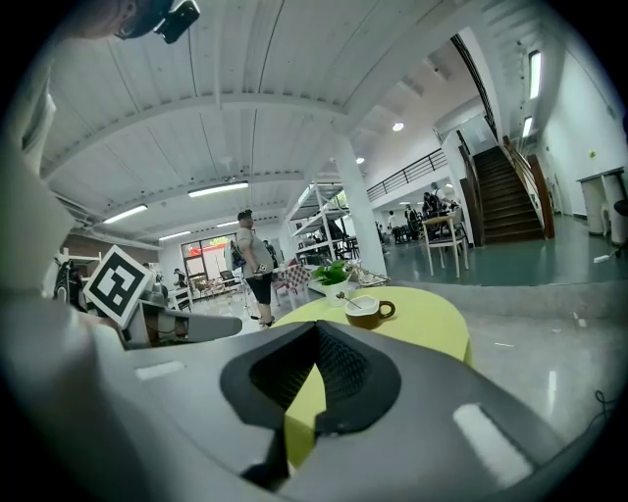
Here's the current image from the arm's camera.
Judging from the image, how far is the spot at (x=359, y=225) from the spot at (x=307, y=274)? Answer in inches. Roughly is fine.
47 inches or so.
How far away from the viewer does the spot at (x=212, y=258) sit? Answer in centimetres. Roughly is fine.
About 499 centimetres from the camera.
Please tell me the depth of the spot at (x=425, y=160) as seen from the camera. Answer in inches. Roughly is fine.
Close to 178 inches.
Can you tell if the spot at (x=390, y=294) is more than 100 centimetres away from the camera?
no
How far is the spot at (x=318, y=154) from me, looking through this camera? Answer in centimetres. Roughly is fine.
I'd say 258 centimetres.
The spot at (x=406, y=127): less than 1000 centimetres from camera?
yes
